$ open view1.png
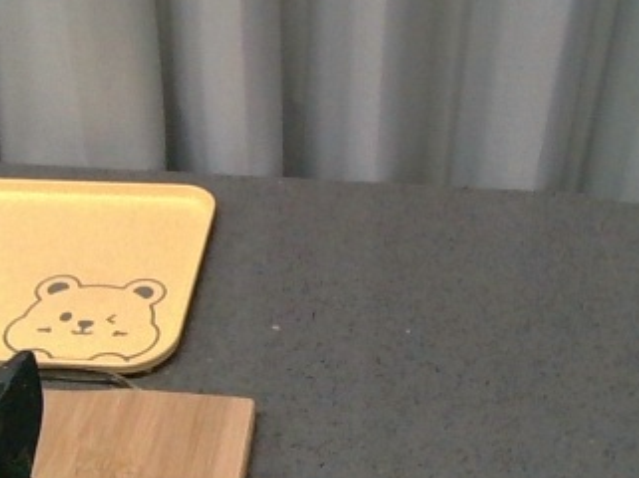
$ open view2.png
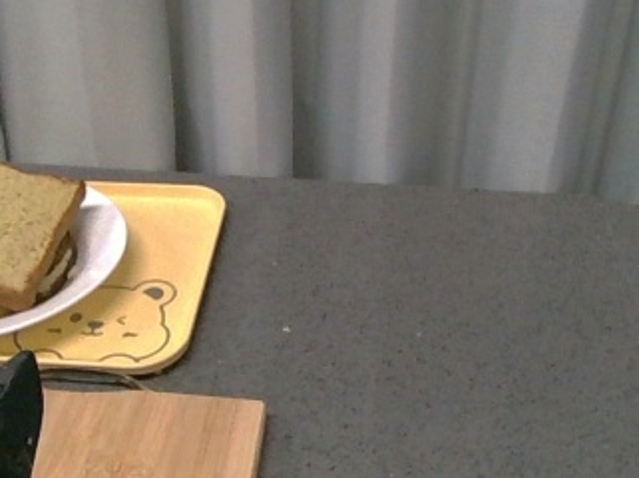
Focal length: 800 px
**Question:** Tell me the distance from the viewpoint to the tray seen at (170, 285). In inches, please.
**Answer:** 23.1 inches

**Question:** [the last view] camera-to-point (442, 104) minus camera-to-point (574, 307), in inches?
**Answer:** 5.8 inches

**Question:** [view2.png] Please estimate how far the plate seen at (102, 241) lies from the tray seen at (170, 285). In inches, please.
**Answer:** 2.3 inches

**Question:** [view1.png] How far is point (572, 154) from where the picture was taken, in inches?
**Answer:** 29.4 inches

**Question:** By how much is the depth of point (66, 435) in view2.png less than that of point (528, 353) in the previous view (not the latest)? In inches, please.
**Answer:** 3.6 inches

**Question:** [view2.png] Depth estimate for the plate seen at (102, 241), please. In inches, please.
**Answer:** 22.3 inches

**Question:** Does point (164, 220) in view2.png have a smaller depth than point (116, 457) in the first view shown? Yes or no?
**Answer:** no

